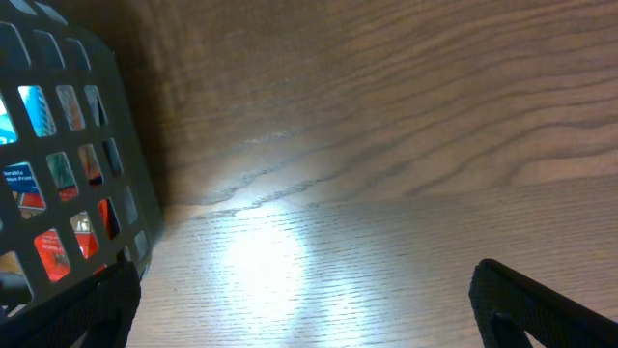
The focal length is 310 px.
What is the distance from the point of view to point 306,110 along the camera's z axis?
24.2 cm

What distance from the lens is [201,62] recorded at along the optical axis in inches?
9.48

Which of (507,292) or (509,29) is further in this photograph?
(509,29)

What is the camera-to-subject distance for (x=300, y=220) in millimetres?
269

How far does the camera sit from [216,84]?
24.4 cm

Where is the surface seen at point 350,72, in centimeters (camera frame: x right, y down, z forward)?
(3.2, -7.3, 23.1)

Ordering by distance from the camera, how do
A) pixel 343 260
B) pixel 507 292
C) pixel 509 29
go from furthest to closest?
pixel 343 260
pixel 509 29
pixel 507 292

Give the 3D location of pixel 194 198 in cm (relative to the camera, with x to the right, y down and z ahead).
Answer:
(-9.8, 2.3, 27.5)

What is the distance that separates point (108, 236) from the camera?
203mm

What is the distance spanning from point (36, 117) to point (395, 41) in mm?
226

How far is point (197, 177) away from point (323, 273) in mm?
140

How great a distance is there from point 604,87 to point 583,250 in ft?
0.417

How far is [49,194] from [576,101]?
0.334m

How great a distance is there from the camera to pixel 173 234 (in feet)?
0.946

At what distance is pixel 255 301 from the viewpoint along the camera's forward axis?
0.299 metres

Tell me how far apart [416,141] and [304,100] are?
91mm

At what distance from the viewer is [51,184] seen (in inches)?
6.37

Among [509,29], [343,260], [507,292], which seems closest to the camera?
[507,292]

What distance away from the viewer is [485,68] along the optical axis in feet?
0.719

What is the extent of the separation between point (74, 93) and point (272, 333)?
0.262 m

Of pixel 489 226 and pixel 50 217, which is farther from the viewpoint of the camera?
pixel 489 226

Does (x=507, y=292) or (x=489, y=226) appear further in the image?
(x=489, y=226)

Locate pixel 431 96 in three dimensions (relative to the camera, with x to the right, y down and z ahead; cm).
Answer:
(9.1, -5.6, 22.9)
